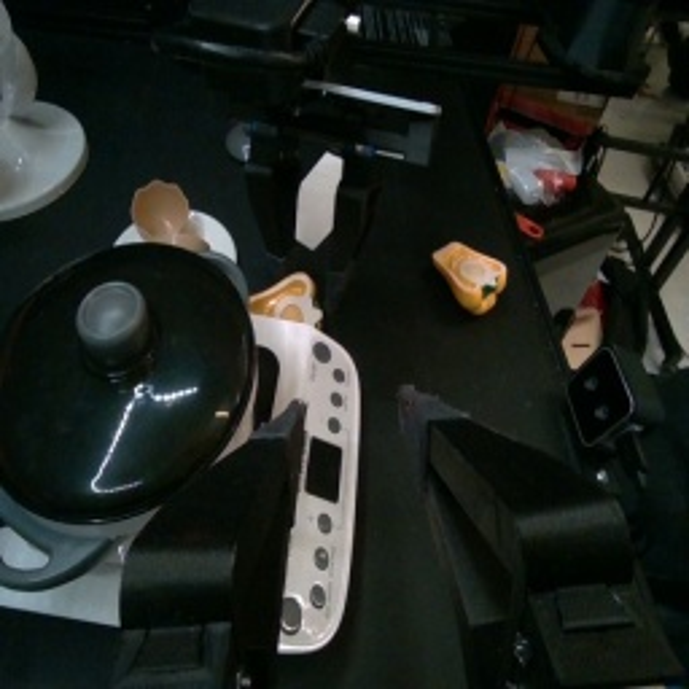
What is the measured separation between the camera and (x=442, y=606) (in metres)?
0.255

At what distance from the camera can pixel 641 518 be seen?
0.275 meters

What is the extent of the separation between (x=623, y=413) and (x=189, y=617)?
0.297 m

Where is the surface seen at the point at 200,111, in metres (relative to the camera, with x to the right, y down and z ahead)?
(-0.164, -0.200, 0.474)

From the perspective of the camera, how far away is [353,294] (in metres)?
0.368

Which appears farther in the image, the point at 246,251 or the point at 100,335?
the point at 246,251

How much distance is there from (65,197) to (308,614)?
1.170 feet

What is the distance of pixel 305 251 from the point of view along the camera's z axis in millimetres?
382

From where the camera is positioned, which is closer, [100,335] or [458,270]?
[100,335]

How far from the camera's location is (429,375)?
1.103ft

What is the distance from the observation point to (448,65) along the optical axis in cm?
63.5

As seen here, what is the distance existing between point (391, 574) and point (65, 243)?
33.3 centimetres

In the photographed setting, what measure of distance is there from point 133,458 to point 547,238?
0.841 metres

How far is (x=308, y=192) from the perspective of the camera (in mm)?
424

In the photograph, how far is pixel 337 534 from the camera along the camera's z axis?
0.244 meters

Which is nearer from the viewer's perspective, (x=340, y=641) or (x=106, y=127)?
(x=340, y=641)

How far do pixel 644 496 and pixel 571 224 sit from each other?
0.698 metres

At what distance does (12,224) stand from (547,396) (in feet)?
1.522

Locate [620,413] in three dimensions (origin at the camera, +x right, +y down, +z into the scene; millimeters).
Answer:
(184, 33, 280)

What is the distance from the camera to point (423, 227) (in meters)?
0.423

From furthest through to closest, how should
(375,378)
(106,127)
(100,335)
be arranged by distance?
1. (106,127)
2. (375,378)
3. (100,335)

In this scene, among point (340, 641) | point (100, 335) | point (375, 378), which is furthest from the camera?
point (375, 378)

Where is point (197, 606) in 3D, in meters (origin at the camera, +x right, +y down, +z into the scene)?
(-0.024, 0.032, 0.068)
